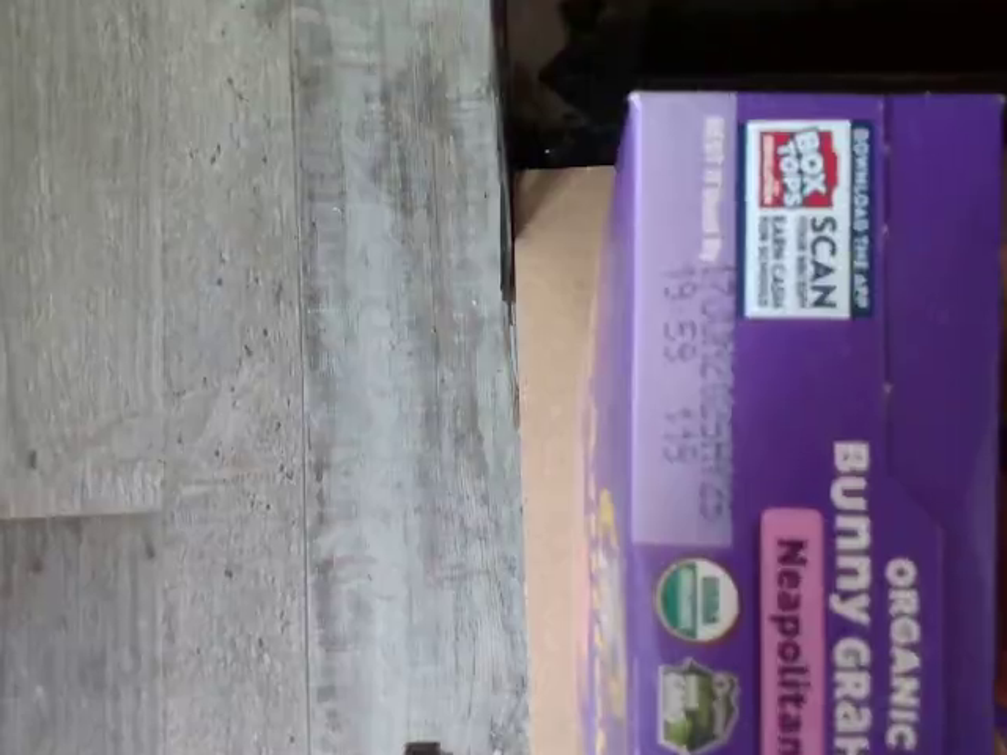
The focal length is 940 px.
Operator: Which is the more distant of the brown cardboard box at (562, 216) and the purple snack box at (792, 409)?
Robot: That would be the brown cardboard box.
